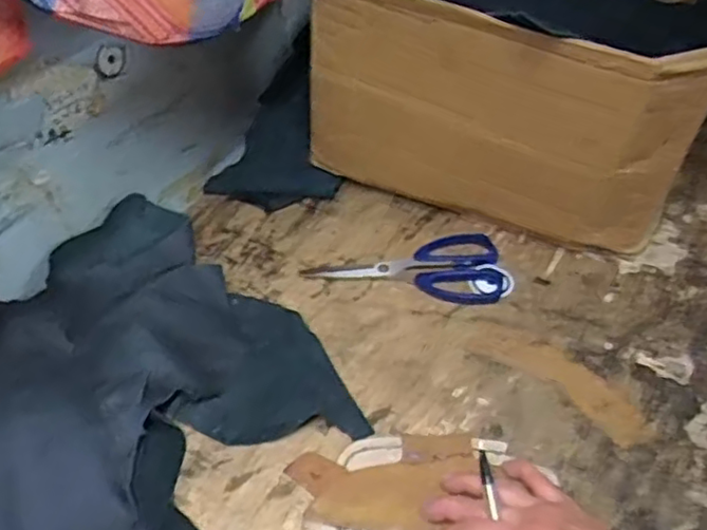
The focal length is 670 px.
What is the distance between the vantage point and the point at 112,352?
53.9 centimetres

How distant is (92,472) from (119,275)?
0.174 m

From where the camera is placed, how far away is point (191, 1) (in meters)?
0.429

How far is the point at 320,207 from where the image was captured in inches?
28.61

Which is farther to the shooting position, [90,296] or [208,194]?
[208,194]

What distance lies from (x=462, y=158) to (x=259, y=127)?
278mm

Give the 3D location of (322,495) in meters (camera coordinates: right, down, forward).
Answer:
(-0.023, 0.165, 0.487)

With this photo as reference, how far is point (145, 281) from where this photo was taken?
57.9 centimetres

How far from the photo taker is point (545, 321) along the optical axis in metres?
0.604

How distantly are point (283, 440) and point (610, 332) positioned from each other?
293mm

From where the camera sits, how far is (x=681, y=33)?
0.667 metres

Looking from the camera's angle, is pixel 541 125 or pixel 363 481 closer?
pixel 363 481

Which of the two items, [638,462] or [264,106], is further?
[264,106]

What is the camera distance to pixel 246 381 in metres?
0.558

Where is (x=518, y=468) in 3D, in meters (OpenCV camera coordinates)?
(0.116, 0.144, 0.491)

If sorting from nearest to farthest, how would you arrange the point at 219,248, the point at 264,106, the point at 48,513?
the point at 48,513 < the point at 219,248 < the point at 264,106

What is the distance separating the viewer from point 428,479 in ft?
1.617

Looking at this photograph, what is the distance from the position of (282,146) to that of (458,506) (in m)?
0.462

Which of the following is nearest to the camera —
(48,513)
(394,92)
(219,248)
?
(48,513)

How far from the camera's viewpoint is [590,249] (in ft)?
2.152

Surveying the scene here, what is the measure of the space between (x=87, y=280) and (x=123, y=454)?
16.7 cm

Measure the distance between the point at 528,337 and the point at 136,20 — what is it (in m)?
0.402

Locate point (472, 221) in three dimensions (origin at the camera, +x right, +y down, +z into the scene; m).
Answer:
(0.120, -0.045, 0.690)
